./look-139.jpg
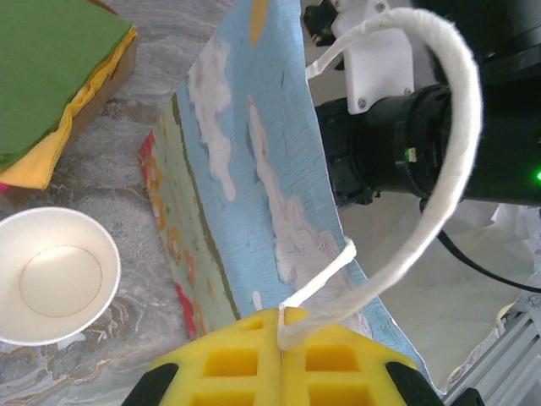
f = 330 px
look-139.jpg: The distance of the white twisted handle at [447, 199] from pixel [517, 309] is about 28.3 inches.
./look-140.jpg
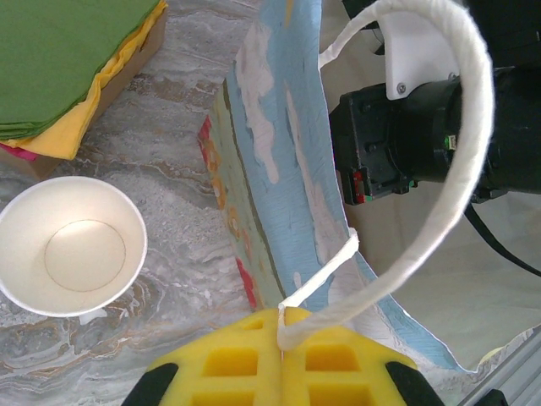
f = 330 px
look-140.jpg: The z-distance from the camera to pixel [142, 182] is 13.3 inches.
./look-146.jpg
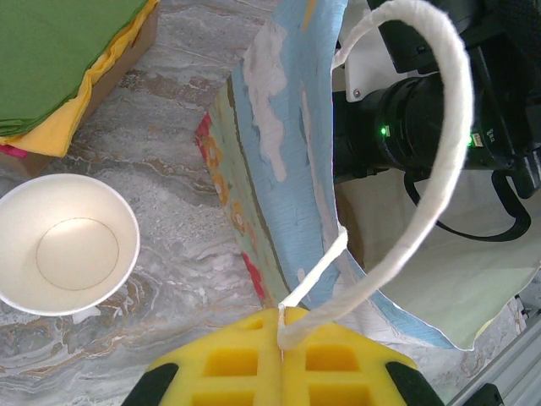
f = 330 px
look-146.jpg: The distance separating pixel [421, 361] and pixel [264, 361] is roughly 18.0 inches.
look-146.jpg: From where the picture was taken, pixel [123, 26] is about 11.6 inches away.
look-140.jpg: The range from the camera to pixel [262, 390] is 2.2 inches.
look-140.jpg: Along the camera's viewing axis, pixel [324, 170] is 5.6 inches out.
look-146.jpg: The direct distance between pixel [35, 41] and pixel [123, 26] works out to 2.8 inches.
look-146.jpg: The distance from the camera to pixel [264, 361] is 2.5 inches.
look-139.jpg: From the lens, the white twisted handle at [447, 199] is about 2.6 inches away.
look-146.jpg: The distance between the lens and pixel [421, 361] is 17.2 inches.
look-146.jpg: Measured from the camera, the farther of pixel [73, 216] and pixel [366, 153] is pixel [73, 216].
